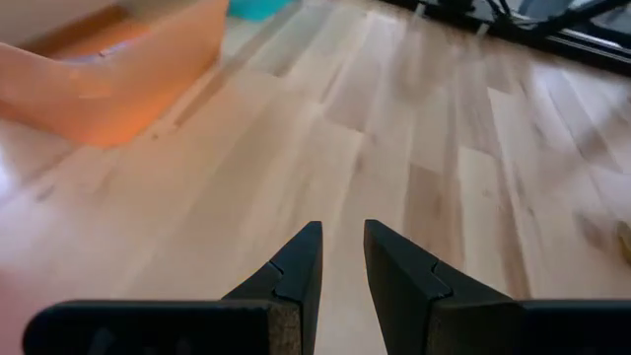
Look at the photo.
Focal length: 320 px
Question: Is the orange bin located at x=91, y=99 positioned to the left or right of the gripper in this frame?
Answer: left

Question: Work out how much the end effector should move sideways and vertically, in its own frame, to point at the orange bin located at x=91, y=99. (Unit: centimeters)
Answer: 13.9 cm left, 3.8 cm up

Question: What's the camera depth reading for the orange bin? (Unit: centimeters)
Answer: about 18.0 cm

